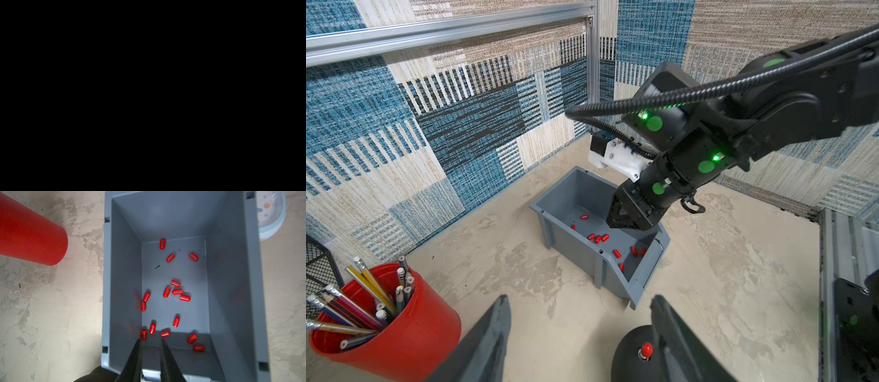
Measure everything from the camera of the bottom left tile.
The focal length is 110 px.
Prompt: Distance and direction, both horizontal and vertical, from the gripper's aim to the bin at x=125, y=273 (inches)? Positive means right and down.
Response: -1.6, -1.2

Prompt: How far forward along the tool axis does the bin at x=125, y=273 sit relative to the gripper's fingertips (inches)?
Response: 3.5

